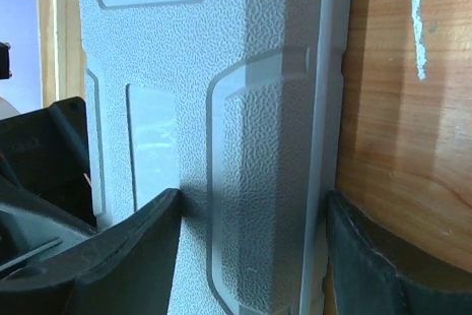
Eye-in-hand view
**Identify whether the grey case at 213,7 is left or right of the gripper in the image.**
Left

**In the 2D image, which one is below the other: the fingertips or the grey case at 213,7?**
The fingertips

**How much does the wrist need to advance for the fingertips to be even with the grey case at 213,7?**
Roughly 27 mm

